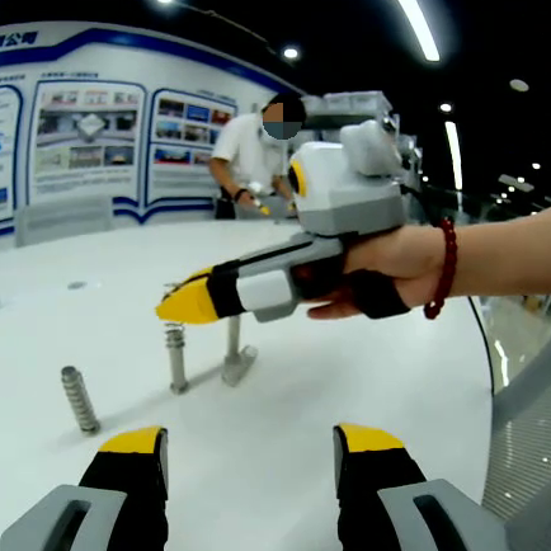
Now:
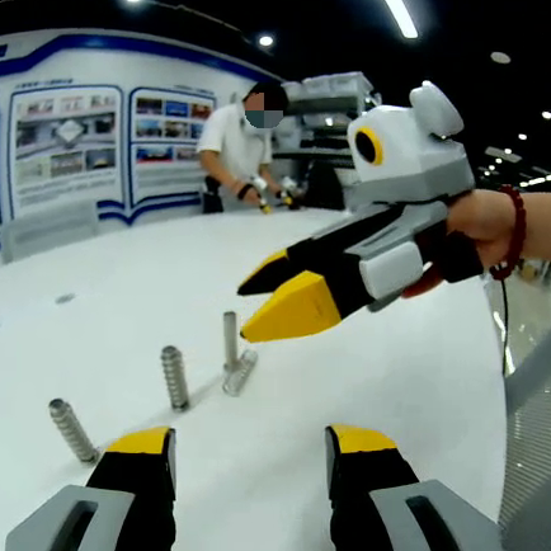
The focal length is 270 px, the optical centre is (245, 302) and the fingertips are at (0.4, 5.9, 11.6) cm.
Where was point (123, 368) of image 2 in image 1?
[129, 351]
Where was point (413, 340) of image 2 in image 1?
[405, 352]
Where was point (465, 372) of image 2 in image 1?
[452, 385]
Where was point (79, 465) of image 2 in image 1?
[80, 434]
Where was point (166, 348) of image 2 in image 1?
[172, 331]
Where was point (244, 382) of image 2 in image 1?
[243, 374]
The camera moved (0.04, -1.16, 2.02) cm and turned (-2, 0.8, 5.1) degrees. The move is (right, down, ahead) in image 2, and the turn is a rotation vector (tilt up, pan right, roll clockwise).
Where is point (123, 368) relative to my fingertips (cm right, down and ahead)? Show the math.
Same point in image 1: (129, 351)
Lens distortion: too large to triangulate
Depth ≈ 24.5 cm
Right of the camera ≈ -12.2 cm
Down from the camera ≈ 6.7 cm
From the fingertips = (right, down, depth) − fingertips = (-12.2, 6.7, 24.5) − (0.4, 5.9, 11.6) = (-12.6, 0.8, 12.9) cm
Would the fingertips close on that exact spot? no
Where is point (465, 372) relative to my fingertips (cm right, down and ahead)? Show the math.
Same point in image 1: (452, 385)
Lens distortion: too large to triangulate
Depth ≈ 21.8 cm
Right of the camera ≈ 24.5 cm
Down from the camera ≈ 7.8 cm
From the fingertips = (right, down, depth) − fingertips = (24.5, 7.8, 21.8) − (0.4, 5.9, 11.6) = (24.1, 1.9, 10.2) cm
Would the fingertips close on that exact spot? no
